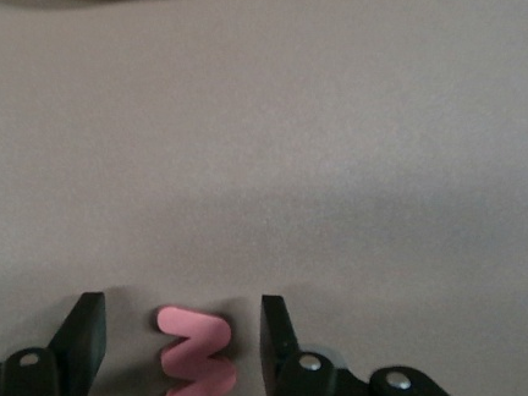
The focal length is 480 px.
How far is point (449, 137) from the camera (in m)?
0.20
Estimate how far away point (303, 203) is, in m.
0.18
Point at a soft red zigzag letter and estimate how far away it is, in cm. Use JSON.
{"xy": [190, 361], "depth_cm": 15.8}
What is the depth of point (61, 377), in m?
0.12
